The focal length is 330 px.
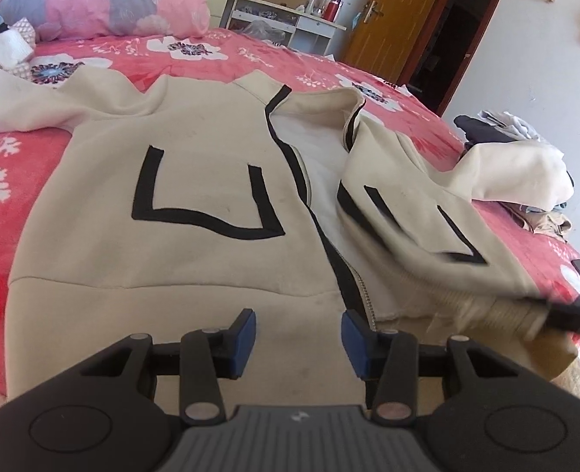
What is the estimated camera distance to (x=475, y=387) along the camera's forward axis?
6.2 cm

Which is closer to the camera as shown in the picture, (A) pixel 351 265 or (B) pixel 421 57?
(A) pixel 351 265

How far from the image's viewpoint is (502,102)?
1.570m

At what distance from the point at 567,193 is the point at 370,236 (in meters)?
0.553

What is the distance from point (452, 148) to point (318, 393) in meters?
0.866

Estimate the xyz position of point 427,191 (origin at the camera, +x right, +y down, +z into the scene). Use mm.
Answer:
(190, -63, 420)

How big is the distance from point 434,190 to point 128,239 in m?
0.396

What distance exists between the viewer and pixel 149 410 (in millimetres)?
58

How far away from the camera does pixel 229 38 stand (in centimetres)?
100.4

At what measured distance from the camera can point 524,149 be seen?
49.2 cm

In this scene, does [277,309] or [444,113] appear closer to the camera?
[277,309]

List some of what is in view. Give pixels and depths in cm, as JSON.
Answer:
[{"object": "beige zip-up jacket", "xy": [192, 256], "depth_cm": 20.5}, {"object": "cluttered white shelf", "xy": [287, 13], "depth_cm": 190.1}]

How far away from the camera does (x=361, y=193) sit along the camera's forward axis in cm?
34.2

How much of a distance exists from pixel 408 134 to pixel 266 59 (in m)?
0.466

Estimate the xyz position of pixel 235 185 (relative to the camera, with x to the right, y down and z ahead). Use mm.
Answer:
(-51, -48, 302)

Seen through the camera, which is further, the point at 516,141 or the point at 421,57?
the point at 421,57

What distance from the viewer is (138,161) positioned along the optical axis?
0.271m

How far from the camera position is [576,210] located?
1.141 m
